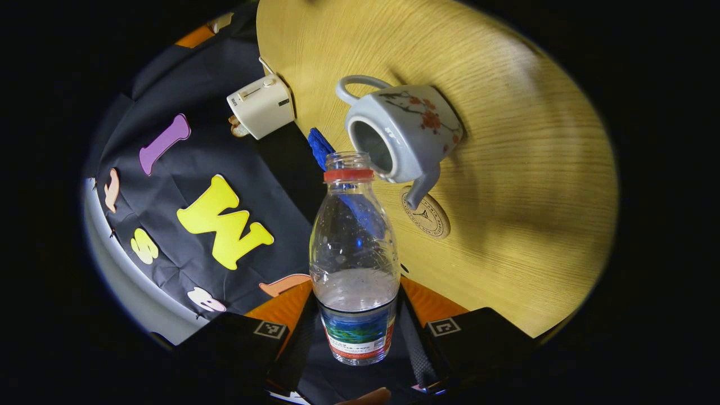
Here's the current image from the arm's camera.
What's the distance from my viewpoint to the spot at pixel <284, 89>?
Roughly 30.5 cm.
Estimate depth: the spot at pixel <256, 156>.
About 49.0 cm.
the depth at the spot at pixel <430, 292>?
It's roughly 10.1 cm from the lens.
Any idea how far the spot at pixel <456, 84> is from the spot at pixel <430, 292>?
~14.4 cm
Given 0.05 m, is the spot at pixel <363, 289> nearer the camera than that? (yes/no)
No
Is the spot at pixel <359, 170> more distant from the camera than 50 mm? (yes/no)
Yes
